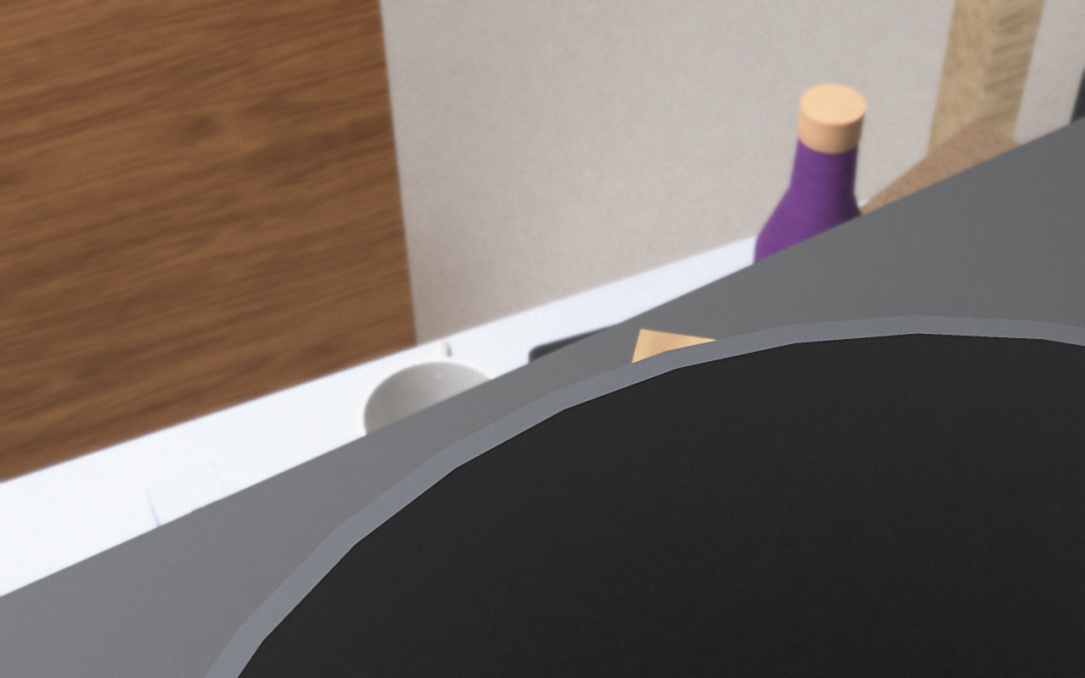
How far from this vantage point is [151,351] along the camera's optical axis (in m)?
1.616

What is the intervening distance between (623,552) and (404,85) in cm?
235.9

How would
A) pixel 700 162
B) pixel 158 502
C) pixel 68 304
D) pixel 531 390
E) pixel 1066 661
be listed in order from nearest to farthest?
pixel 1066 661, pixel 531 390, pixel 158 502, pixel 68 304, pixel 700 162

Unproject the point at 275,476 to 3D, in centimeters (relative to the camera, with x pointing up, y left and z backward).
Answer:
(-2.5, 4.9, -29.9)

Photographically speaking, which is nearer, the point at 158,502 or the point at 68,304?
the point at 158,502

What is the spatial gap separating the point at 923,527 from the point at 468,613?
0.203 feet

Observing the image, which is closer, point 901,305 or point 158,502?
point 901,305

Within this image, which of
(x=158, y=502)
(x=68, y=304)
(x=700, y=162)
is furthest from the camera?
(x=700, y=162)

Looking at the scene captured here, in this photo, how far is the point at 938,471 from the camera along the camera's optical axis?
0.204m

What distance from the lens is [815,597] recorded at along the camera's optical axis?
0.729 feet

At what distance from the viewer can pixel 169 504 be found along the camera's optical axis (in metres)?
0.840

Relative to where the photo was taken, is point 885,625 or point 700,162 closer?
point 885,625

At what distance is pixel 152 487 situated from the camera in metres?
0.848

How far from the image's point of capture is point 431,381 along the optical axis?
2.835ft

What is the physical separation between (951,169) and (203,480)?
17.88 inches

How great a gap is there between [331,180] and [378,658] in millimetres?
1410

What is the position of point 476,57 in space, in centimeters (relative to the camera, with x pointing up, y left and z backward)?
(44.3, 10.3, -256.2)

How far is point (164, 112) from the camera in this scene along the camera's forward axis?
4.718ft

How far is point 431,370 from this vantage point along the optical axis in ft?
2.816

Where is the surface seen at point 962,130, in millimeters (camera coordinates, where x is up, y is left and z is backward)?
(123, -248, -960)

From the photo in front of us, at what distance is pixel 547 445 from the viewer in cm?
18.3

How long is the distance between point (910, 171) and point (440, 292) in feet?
4.272

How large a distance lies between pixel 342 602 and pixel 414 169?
2223 millimetres
